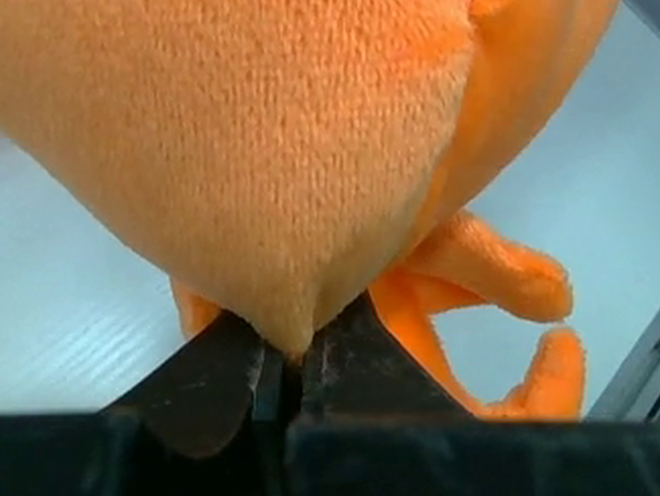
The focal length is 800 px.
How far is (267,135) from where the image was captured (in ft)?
0.28

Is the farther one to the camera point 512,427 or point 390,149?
point 390,149

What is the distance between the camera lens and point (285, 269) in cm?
9.0

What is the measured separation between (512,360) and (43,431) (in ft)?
1.35

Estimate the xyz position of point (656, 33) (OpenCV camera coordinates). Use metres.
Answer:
(0.245, -0.160, 0.578)

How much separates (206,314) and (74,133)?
32 mm

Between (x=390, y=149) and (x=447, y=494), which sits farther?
(x=390, y=149)

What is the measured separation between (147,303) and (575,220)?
261mm

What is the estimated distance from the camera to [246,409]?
0.260ft

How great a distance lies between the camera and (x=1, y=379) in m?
0.34

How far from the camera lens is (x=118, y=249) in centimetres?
37.9

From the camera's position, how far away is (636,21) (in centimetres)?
57.8

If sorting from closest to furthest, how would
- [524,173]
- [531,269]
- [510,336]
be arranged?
1. [531,269]
2. [510,336]
3. [524,173]

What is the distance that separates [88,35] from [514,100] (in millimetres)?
49

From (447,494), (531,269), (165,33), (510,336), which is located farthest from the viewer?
(510,336)

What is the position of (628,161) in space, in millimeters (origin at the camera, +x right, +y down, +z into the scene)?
(196, -57, 515)

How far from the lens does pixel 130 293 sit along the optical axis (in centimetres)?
37.3

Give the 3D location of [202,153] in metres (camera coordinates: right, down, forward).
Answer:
(-0.014, -0.010, 0.087)

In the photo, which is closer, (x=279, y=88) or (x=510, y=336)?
(x=279, y=88)

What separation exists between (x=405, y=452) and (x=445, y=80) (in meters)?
0.06

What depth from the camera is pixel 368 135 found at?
0.276ft

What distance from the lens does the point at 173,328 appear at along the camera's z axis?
0.37 m

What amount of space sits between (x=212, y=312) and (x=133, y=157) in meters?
0.03
